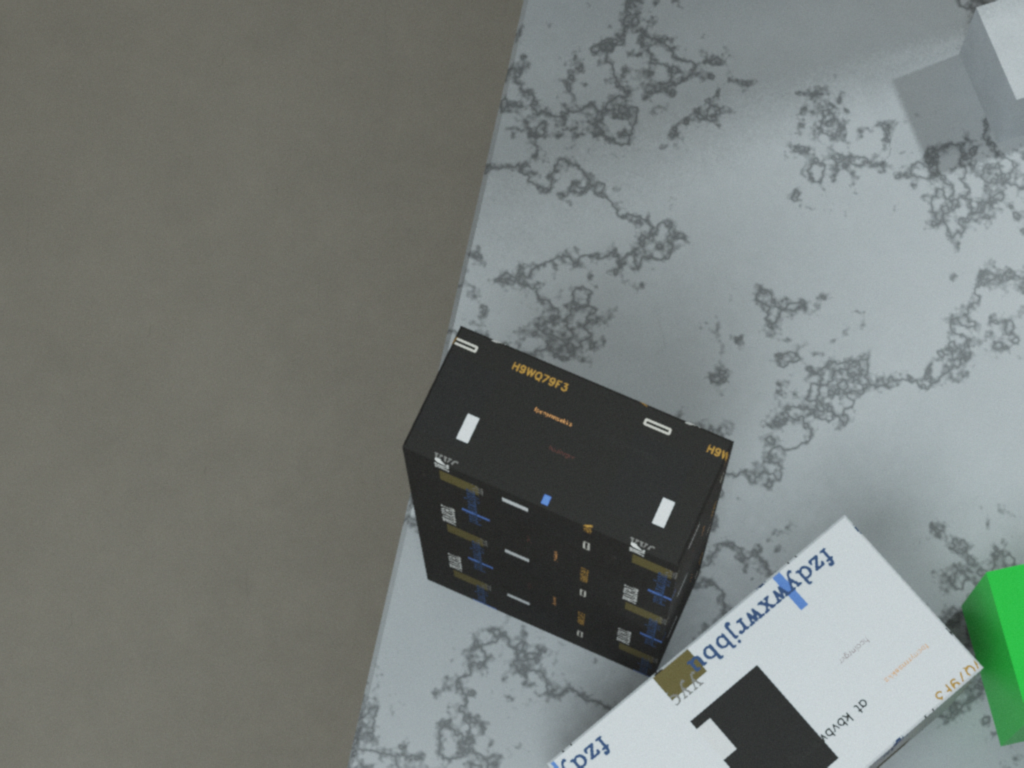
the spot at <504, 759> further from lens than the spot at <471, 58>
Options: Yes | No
No
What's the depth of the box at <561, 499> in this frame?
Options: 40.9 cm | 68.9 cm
68.9 cm
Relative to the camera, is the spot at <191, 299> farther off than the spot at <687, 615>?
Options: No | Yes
Yes
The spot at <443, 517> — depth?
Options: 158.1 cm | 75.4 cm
75.4 cm
